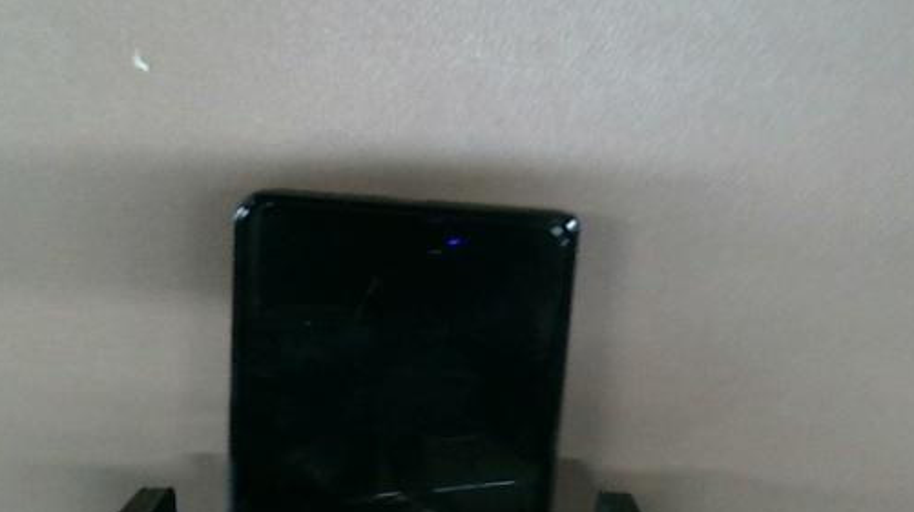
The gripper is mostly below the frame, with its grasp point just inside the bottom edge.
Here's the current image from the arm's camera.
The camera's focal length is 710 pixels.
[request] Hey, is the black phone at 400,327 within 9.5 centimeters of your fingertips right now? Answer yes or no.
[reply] yes
